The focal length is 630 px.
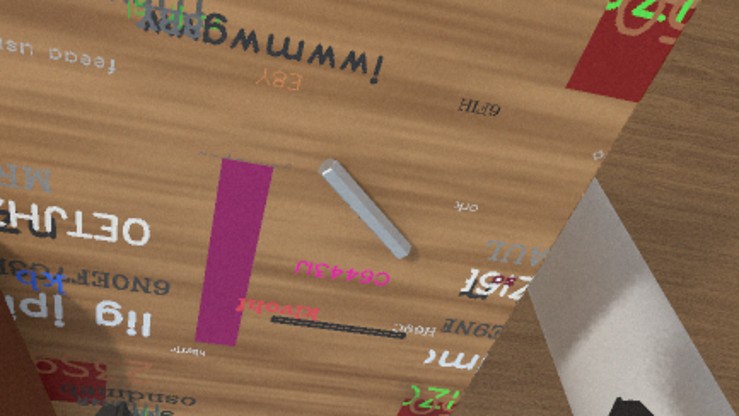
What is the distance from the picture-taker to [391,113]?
16.7cm

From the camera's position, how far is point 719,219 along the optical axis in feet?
3.55

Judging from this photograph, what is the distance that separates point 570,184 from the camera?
18.8cm

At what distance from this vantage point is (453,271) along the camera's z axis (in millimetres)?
209

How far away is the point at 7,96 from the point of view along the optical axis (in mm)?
155

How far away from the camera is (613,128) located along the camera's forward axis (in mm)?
176

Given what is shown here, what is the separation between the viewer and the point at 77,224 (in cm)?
18.4

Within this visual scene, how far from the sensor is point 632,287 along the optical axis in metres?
0.44

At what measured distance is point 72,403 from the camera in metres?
0.24
